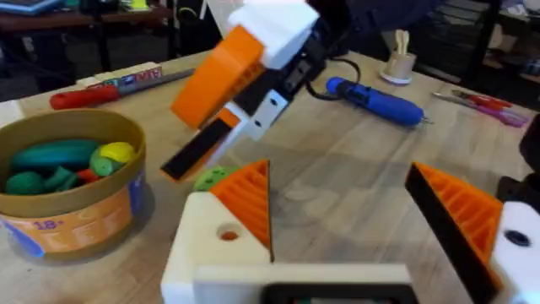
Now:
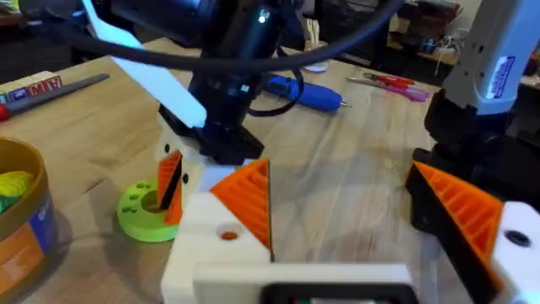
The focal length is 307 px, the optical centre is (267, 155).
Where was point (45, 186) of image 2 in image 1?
[143, 158]
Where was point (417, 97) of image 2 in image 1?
[512, 121]
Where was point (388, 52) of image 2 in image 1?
[484, 71]
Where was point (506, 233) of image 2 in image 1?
on the gripper
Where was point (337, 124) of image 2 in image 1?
[415, 140]
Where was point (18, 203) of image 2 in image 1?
[123, 168]
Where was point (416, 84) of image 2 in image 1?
[513, 106]
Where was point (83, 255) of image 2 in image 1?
[161, 223]
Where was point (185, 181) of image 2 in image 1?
hidden
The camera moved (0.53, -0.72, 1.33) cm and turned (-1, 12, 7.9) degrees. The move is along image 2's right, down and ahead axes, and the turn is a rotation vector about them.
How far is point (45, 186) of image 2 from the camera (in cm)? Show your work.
Same point in image 1: (143, 158)
Lens distortion: small
With the camera's turn undone = (143, 158) rotated by (1, -12, -7.9) degrees = (62, 176)
Shift in x = 62 - 45 = 17 px
Pixels from centre = 62 - 267 = -205 px
Depth = (focal length * move right - pixels from centre * move ahead) / shift = (307 * 0.53 - (-205) * 1.33) / 17 = (162.71 - (-272.65)) / 17 = 435.36 / 17 = 25.6 cm
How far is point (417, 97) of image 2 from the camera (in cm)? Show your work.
Same point in image 1: (512, 121)
Lens distortion: small
With the camera's turn undone = (512, 121) rotated by (1, -12, -7.9) degrees = (415, 95)
Shift in x = 415 - 417 = -2 px, too small to triangulate
Estimated depth ~ 74.3 cm
